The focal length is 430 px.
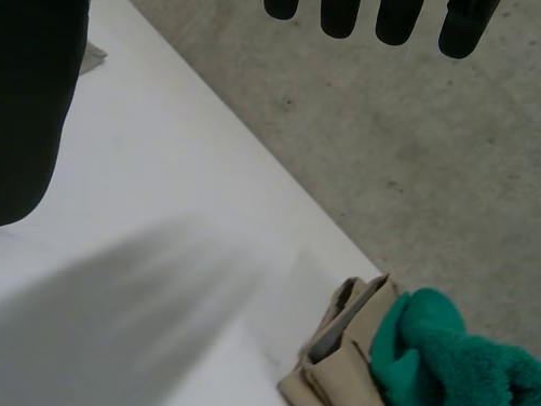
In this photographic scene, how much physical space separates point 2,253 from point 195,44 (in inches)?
21.91

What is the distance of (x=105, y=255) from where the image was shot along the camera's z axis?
0.266 meters

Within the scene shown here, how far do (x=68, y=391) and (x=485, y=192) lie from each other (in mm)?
588

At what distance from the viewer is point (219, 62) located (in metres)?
0.685

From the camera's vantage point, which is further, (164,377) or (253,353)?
(253,353)

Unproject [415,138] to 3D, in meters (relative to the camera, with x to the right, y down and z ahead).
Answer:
(0.212, -0.095, 0.625)

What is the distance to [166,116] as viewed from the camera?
480 millimetres

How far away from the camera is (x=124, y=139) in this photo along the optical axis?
375 millimetres

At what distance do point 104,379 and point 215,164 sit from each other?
12.12 inches

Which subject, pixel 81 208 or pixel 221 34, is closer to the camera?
pixel 81 208

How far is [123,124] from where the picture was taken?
391 mm

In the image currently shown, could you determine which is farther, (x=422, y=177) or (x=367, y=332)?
(x=422, y=177)

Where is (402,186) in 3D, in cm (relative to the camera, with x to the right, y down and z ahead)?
(19.8, -2.6, 64.5)

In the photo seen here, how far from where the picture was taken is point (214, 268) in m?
0.343

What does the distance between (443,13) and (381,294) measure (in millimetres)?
413

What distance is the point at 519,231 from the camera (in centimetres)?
61.2

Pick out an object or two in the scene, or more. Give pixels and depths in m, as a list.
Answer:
- folded beige cloth (340, 374): 0.279 m
- green cloth (471, 383): 0.243 m

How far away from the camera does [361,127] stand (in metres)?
0.644
